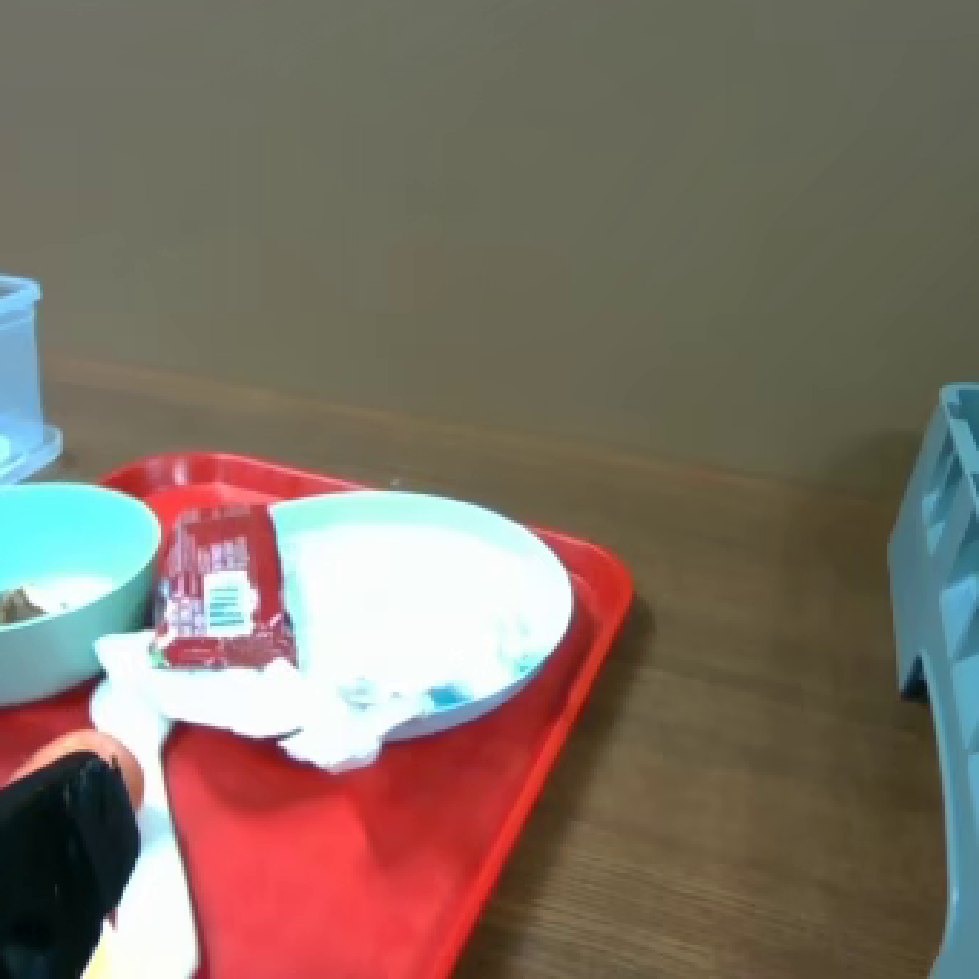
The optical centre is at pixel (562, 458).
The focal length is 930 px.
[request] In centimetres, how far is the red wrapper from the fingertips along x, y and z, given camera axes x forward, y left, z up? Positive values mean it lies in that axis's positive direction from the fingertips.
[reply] [26.8, 13.2, -2.8]
